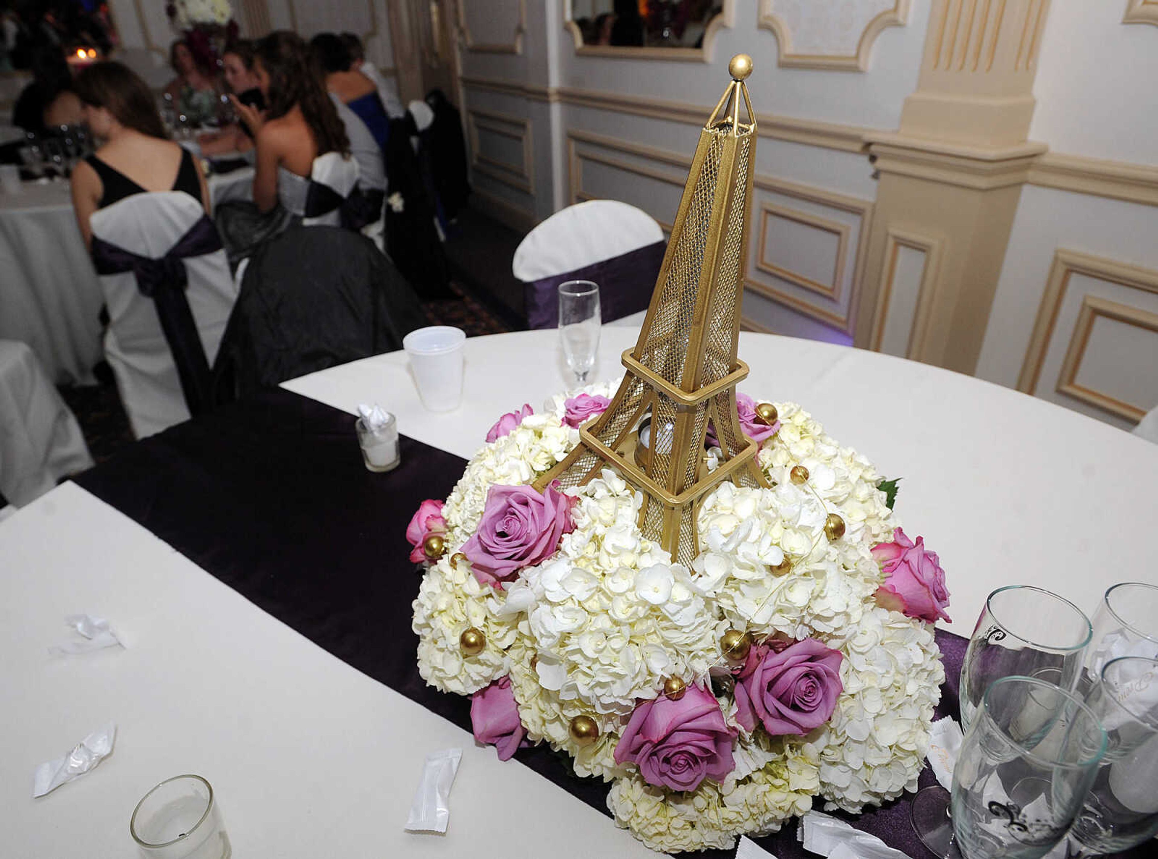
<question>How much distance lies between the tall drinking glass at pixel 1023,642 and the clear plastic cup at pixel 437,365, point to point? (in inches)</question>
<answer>25.6 in.</answer>
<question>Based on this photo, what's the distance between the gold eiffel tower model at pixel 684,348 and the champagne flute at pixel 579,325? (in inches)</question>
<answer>15.3 in.</answer>
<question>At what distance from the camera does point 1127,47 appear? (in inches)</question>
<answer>56.1 in.</answer>
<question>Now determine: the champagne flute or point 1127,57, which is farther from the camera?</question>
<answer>Point 1127,57.</answer>
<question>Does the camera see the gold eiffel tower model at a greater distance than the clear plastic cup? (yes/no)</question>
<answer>No.</answer>
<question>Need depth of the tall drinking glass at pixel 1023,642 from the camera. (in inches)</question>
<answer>23.8 in.</answer>
